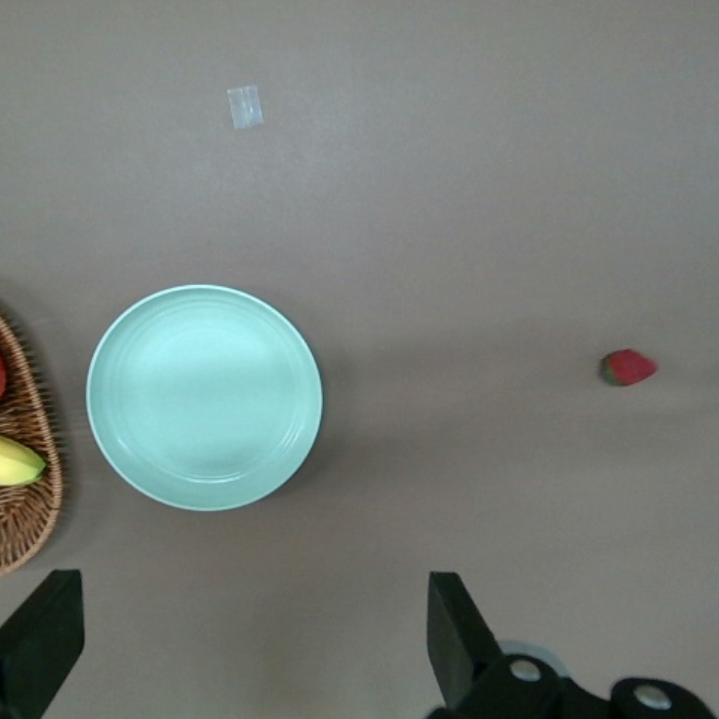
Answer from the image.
Prompt: Which way, and how far, should the hand shift sideways to be centered on the empty plate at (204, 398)? No need to be exact.
Response: Left 7 centimeters.

Prompt: Ignoring left-right and up-down, how far ahead of the fingers along the gripper's axis is the empty plate? No need to be exact.
Response: 35 centimeters.

